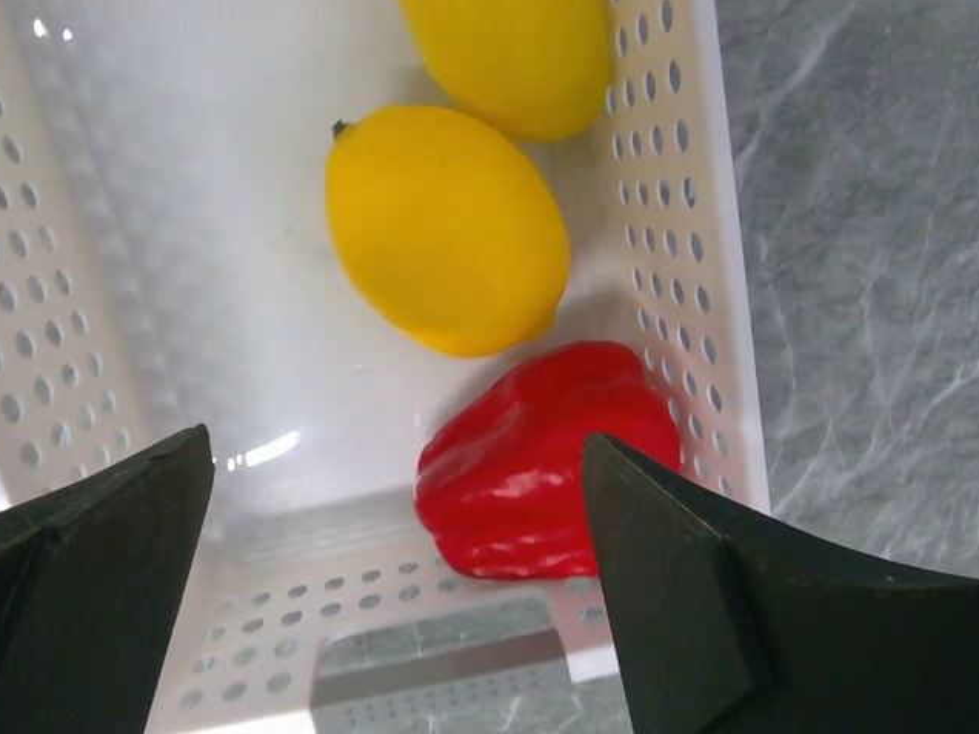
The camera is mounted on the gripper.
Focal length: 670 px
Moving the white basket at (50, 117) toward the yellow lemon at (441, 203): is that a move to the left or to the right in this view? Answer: right
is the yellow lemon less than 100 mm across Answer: Yep.
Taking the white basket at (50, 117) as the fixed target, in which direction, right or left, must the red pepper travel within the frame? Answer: left
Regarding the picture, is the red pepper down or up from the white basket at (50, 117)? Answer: down
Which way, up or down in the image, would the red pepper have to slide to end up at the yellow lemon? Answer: up
